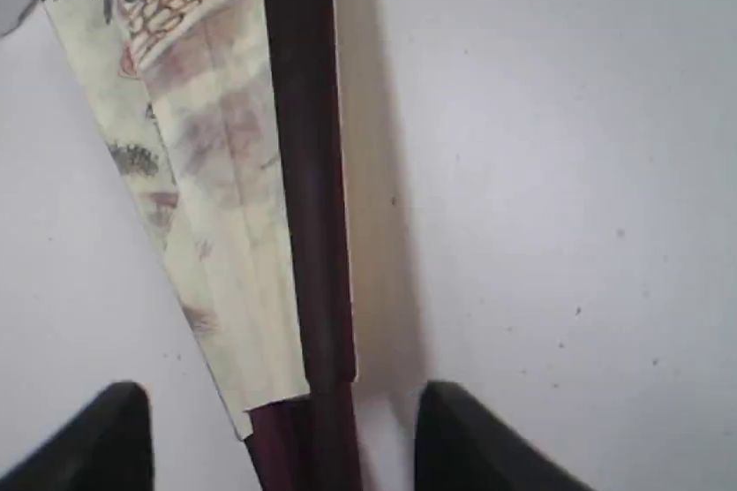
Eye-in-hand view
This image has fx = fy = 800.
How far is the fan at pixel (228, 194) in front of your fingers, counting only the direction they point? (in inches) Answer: Close to 4.1 inches.
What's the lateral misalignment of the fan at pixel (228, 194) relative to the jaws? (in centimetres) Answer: 1.3 centimetres left, approximately.
